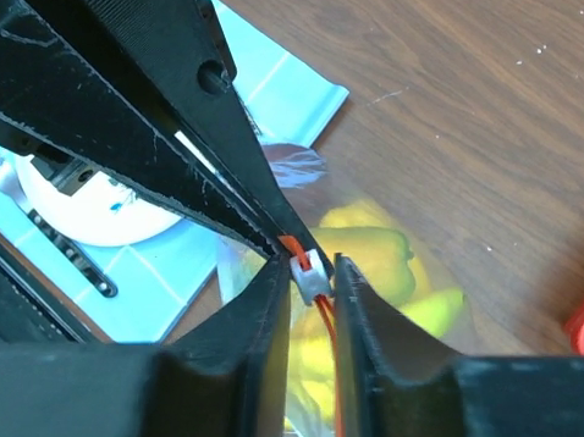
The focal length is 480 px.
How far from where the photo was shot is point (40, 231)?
463mm

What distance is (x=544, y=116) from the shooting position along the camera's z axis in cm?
39.8

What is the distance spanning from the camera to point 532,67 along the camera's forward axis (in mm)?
404

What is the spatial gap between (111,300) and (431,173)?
12.11 inches

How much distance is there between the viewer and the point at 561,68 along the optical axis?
0.399 meters

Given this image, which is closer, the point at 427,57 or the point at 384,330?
the point at 384,330

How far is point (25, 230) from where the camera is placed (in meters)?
0.467

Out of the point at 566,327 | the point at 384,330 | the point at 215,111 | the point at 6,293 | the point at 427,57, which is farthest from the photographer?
the point at 6,293

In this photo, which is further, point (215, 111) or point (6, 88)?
point (215, 111)

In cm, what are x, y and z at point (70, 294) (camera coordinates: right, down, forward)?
(-20.2, 7.0, 44.9)

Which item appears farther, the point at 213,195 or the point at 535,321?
the point at 535,321

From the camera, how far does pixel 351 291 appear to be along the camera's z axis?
0.109 metres

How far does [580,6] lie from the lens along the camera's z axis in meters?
0.402

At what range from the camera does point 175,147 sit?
12.9 centimetres

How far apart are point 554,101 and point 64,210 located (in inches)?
17.71

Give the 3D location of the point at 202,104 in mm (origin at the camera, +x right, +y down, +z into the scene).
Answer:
(-24, -30, 127)

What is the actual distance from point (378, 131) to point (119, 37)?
0.339m

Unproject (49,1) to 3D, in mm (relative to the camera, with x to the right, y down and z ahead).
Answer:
(-52, -47, 104)

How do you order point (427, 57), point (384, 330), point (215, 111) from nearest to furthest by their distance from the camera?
1. point (384, 330)
2. point (215, 111)
3. point (427, 57)

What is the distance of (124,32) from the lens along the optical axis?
0.106 meters

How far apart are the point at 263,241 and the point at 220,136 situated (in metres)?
0.036

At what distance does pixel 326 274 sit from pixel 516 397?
0.389ft

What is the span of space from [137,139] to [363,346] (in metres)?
0.078
